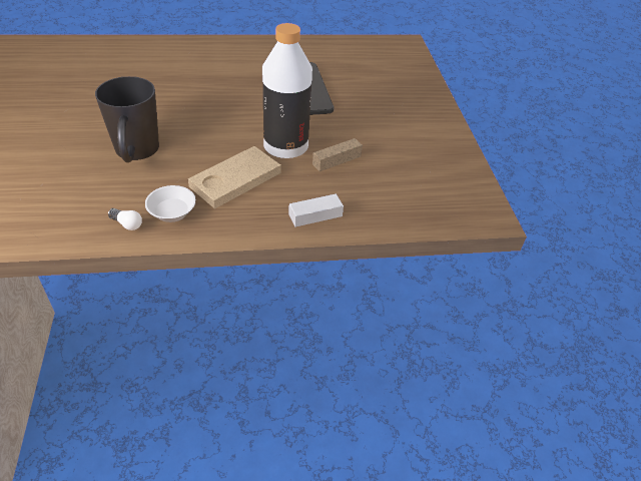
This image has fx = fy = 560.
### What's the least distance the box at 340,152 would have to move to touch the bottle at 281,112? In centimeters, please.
Approx. 2.7 cm

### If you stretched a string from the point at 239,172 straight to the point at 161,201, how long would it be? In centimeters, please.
Approx. 10.8 cm

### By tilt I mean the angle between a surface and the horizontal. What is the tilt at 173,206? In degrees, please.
Approx. 0°

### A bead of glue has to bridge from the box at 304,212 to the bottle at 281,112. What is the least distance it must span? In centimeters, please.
Approx. 11.0 cm

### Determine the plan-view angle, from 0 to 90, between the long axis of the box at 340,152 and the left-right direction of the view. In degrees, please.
Approx. 33°

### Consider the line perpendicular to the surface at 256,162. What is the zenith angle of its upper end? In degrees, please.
Approx. 0°

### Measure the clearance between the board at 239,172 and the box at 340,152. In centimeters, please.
Approx. 4.9 cm

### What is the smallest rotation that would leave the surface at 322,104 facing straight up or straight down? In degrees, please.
Approx. 1°

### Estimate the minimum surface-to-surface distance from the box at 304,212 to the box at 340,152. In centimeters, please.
Approx. 6.9 cm

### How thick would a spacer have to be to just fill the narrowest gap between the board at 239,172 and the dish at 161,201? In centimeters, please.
Approx. 1.3 cm

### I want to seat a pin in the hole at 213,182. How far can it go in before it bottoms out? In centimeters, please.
Approx. 0.5 cm

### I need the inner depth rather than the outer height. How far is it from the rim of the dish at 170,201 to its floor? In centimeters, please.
Approx. 1.3 cm

